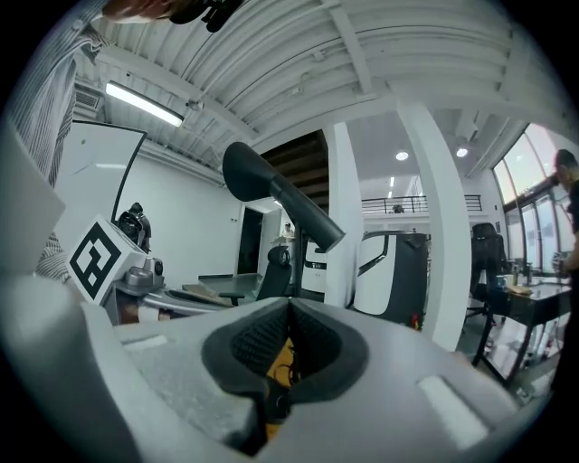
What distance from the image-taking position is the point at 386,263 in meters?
1.088

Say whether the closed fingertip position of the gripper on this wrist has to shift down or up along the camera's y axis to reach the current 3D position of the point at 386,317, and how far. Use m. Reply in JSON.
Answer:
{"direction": "down", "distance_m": 0.751}

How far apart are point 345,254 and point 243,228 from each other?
3.090 m

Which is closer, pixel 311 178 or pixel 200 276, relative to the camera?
pixel 311 178

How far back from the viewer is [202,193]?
2.814 metres

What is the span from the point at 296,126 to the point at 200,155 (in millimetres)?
2182

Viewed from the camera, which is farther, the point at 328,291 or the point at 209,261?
the point at 209,261

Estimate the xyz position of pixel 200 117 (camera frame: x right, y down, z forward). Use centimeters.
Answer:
(-135.8, -170.1, 148.3)

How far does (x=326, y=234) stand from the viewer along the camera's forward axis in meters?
0.192

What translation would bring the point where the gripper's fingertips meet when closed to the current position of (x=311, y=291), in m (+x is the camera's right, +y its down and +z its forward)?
(0.321, 0.868, 1.808)

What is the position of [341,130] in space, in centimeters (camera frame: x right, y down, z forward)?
(80.0, -155.6, 179.5)

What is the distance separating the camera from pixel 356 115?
1212 mm

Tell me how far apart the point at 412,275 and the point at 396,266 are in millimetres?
173

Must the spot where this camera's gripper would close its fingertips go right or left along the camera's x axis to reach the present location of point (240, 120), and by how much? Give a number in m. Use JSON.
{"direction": "left", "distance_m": 0.732}

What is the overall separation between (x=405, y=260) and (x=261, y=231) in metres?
3.869

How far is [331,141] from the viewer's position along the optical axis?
1.374 meters

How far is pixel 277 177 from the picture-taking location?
24.6cm

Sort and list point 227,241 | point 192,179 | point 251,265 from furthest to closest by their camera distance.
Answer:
1. point 251,265
2. point 227,241
3. point 192,179

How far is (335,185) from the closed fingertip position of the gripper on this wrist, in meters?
1.339

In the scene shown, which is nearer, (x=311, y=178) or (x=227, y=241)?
(x=311, y=178)

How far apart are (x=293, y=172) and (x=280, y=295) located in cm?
214.1

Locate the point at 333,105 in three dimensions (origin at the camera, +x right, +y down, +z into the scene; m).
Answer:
(0.483, -1.404, 1.185)

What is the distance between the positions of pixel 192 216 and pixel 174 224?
0.433 meters

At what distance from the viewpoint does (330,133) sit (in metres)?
1.398

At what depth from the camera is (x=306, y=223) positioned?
0.207 metres

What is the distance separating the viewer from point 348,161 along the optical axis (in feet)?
6.639

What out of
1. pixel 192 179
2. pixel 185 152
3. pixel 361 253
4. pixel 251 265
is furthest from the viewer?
pixel 251 265
